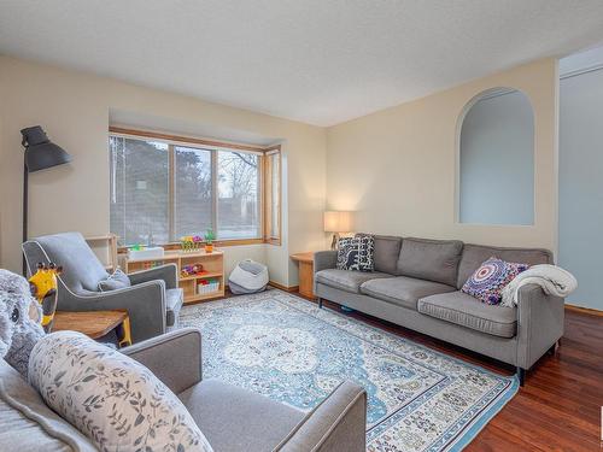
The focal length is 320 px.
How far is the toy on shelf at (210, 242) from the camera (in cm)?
439.8
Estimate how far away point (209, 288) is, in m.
4.113
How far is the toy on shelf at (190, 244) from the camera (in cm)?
415.2
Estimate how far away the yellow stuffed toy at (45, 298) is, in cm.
159.7
